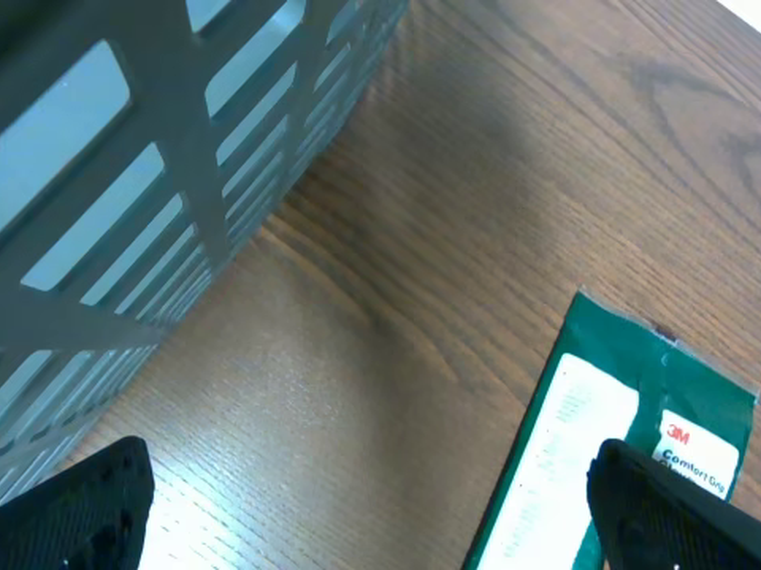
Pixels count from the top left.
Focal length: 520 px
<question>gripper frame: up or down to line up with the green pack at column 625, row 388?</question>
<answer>down</answer>
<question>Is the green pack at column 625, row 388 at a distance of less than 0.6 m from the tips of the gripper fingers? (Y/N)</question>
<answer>Y</answer>
